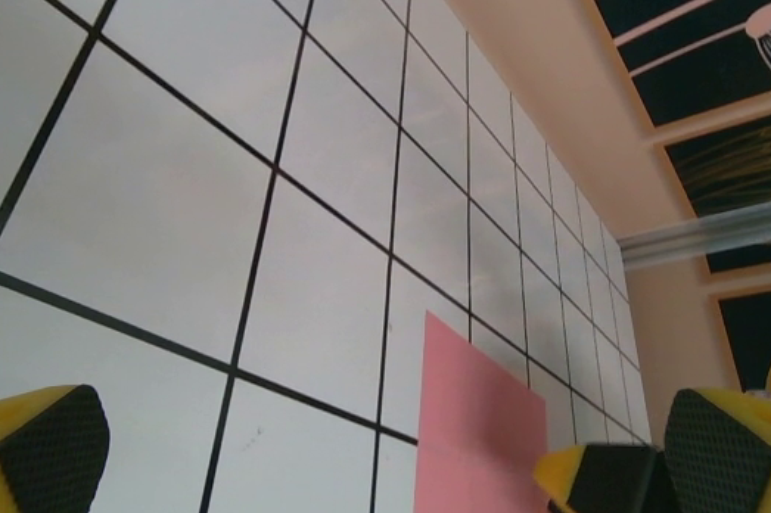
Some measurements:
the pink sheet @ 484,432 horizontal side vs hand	right
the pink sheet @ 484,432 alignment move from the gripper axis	6.8 cm right, then 23.8 cm down
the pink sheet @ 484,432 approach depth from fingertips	20.9 cm
